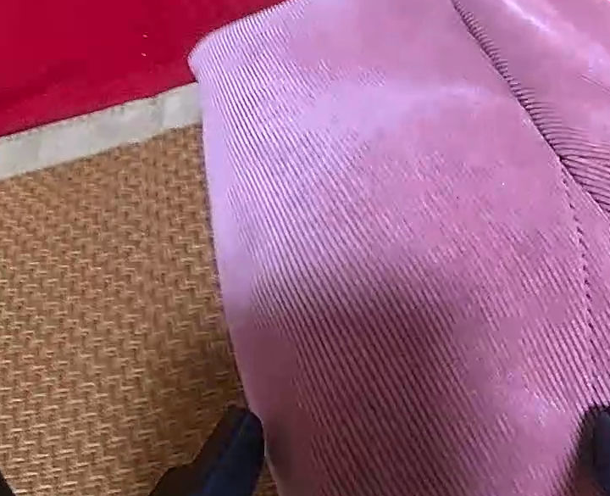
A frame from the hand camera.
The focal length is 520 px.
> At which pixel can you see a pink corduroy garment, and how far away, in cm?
[452, 236], 12.4 centimetres
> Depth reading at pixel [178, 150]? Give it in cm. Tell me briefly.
Depth: 29.3 centimetres.
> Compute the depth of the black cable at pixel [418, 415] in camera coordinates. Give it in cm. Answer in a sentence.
The camera can't see the black cable from here.
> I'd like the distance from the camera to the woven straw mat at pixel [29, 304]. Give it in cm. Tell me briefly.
Close to 23.3 centimetres.
